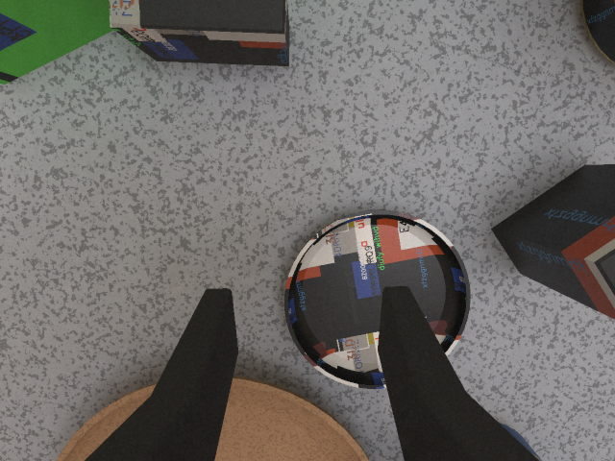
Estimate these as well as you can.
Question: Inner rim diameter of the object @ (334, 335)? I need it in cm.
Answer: 7.5 cm

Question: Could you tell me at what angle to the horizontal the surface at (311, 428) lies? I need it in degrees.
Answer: 25 degrees

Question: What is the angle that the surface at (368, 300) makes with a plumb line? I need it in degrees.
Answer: 90 degrees

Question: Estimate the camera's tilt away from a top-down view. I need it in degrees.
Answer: 9 degrees

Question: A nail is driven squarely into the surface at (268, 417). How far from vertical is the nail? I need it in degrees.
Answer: 0 degrees

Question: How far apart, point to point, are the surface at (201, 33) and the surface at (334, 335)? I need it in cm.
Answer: 12.9 cm

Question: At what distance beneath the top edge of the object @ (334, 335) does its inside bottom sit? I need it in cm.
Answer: 0.9 cm

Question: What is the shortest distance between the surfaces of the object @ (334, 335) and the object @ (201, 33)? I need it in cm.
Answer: 6.4 cm

